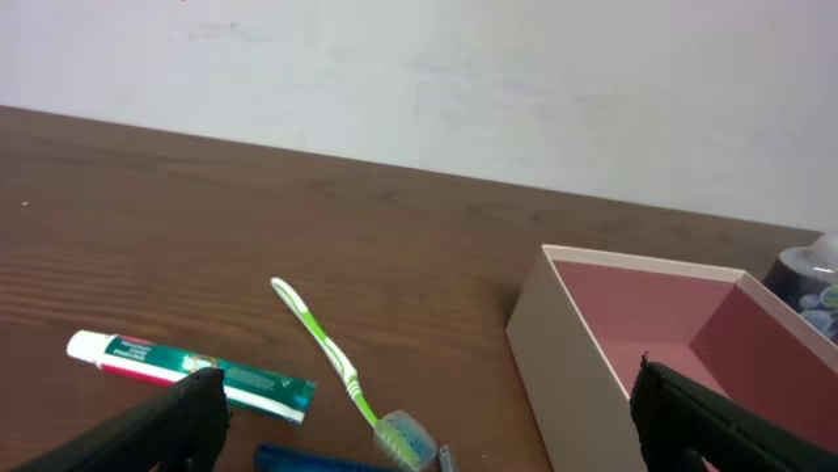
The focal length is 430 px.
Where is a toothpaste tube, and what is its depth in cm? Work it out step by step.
Pixel: (269, 392)
Edges: (68, 344), (308, 403)
Span in the image = √((308 − 68)² + (403 − 344)²) = 247 px
Actual span ≈ 14.6 cm
Depth = focal length × actual span ÷ span in the image = 430 × 14.6 ÷ 247 = 25.4 cm
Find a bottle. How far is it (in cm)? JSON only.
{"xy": [801, 279], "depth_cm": 37.4}
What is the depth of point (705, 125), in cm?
63.0
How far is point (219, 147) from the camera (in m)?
0.549
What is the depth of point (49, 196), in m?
0.392
